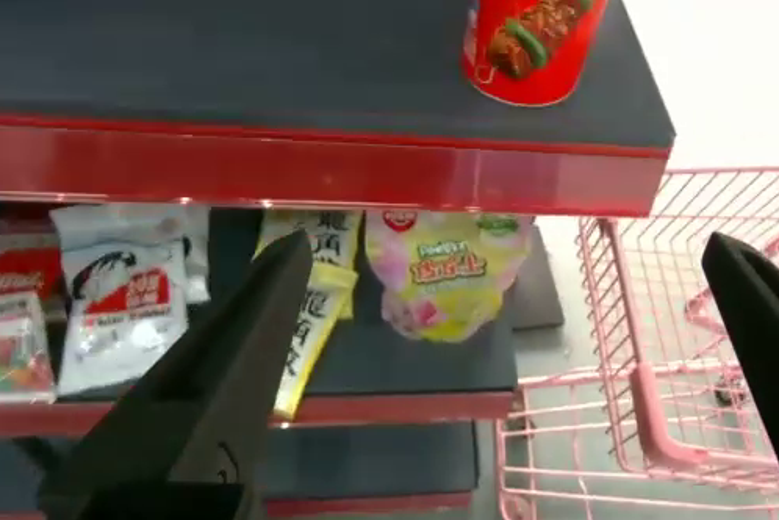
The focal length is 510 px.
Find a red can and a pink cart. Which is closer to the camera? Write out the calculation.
Red can: pixel (534, 30), depth ~ 23.4 cm
Pink cart: pixel (653, 417), depth ~ 43.1 cm
Depths: 23.4 < 43.1
Closer to the camera: red can
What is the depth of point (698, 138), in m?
1.622
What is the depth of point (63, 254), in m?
0.594
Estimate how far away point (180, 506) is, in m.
0.060
